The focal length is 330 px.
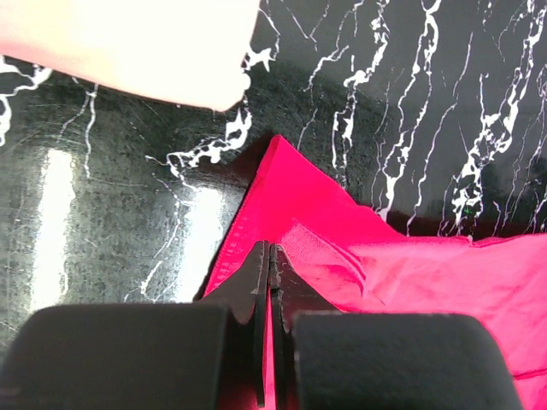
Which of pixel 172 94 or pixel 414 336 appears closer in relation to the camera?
pixel 414 336

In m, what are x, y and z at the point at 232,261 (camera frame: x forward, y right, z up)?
(0.251, -0.032, -0.040)

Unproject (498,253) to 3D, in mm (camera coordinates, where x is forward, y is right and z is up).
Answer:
(395, 268, -54)

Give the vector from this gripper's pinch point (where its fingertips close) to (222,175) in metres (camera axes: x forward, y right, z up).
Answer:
(0.084, -0.035, 0.042)

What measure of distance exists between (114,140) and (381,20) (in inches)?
8.29

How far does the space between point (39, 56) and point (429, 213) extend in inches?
12.65

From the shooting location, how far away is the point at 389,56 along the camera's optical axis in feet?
0.856

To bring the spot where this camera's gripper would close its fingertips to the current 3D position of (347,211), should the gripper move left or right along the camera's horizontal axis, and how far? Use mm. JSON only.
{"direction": "right", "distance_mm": 62}

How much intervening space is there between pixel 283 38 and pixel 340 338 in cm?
23.1

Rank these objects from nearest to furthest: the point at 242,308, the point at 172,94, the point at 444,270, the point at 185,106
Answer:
the point at 242,308, the point at 172,94, the point at 185,106, the point at 444,270

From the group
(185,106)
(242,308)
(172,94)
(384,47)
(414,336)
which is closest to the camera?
(414,336)

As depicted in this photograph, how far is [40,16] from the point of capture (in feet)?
0.465

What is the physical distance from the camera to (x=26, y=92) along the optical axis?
17.9 cm

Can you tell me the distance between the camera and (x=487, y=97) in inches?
12.42

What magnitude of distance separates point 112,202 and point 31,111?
6.5cm

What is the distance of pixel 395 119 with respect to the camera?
0.915 feet

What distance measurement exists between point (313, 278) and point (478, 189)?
0.667 feet

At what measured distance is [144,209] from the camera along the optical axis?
219 millimetres

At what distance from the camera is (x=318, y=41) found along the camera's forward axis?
0.235 meters

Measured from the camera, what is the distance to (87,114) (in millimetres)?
192

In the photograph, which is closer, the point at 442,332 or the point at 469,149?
the point at 442,332

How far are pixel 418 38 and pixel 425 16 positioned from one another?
0.055 feet

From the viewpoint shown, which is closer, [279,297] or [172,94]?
[279,297]

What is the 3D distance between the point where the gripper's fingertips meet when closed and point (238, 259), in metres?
0.108

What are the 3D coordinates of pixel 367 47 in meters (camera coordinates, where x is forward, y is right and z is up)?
(0.251, 0.071, 0.122)

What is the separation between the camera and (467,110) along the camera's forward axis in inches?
12.17

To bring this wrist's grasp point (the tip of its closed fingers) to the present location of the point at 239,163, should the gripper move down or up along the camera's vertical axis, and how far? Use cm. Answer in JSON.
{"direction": "up", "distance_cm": 5.1}
